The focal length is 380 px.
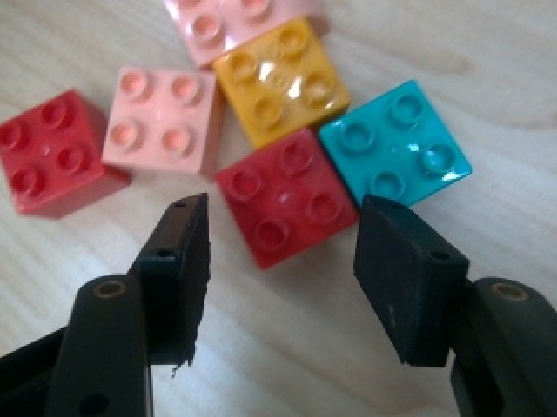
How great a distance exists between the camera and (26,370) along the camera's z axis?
5.9 centimetres

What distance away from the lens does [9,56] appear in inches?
5.45

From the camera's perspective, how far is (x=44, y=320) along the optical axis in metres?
0.126

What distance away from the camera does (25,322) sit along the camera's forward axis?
0.413ft

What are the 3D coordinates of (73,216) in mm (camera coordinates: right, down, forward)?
(-73, 3, 130)

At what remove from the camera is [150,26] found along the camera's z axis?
5.41 inches

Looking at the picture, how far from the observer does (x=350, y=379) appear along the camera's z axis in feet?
0.395

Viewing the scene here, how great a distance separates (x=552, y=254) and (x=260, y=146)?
0.096 m

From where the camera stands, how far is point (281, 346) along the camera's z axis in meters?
0.122

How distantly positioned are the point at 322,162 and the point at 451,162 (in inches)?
1.40

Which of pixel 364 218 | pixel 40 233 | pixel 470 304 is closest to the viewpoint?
pixel 470 304

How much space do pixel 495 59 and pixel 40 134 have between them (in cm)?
15.0

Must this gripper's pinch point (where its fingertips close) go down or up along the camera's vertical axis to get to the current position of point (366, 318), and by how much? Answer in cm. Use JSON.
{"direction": "down", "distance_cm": 2.9}

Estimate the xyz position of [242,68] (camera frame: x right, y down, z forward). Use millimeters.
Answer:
(-11, -43, 114)

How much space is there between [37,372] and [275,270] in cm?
7.7

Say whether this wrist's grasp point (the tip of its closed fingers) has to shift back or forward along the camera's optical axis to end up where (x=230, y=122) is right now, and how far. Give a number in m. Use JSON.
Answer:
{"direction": "forward", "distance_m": 0.019}

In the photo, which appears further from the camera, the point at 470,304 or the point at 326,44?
the point at 326,44

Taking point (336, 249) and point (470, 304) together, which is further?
point (336, 249)

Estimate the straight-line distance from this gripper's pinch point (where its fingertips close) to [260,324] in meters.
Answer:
0.034

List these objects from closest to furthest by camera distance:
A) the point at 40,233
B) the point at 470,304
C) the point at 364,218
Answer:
the point at 470,304
the point at 364,218
the point at 40,233

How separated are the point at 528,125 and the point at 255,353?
0.115 meters

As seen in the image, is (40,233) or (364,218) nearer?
(364,218)

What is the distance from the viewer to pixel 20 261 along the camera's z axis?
0.129 m

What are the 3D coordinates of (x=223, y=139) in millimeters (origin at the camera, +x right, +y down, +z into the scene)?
(-19, -24, 131)

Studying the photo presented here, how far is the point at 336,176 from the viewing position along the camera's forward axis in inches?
4.55

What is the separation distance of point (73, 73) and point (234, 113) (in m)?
0.065

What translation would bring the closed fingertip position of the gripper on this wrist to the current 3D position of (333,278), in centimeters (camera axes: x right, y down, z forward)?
(1.8, 1.6, 1.2)
